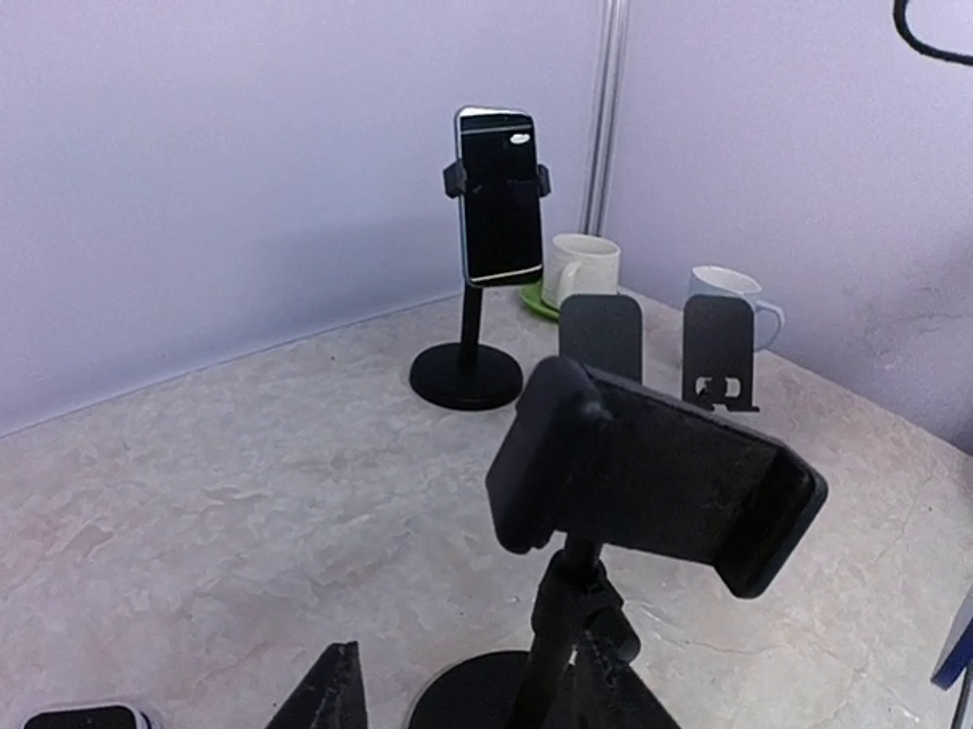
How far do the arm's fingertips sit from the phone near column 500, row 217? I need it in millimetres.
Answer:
Approx. 385 mm
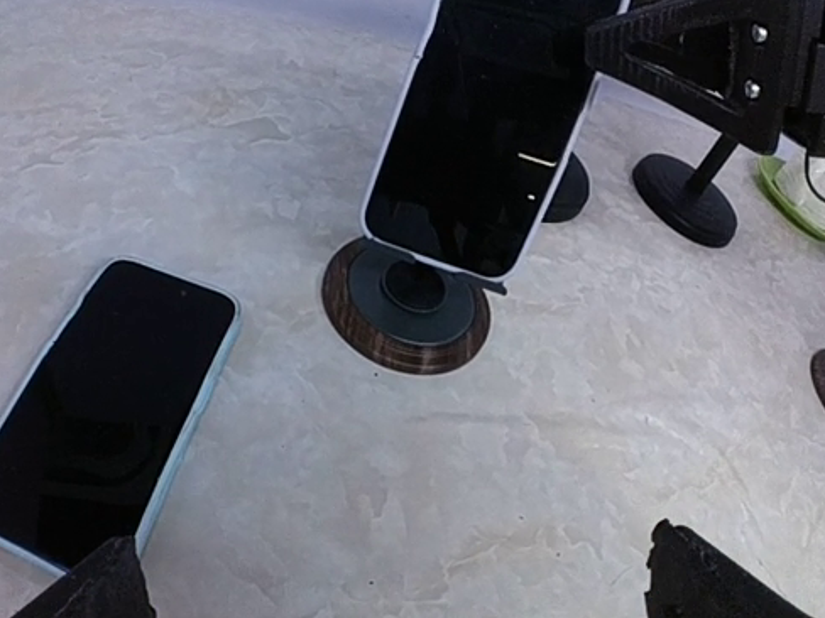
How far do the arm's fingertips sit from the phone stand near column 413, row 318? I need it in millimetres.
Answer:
Approx. 213 mm
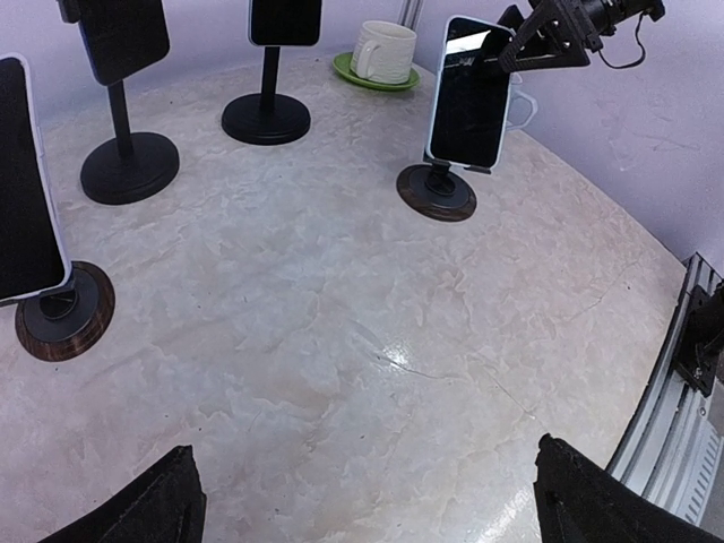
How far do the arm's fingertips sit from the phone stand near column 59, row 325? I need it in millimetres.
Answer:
Approx. 273 mm
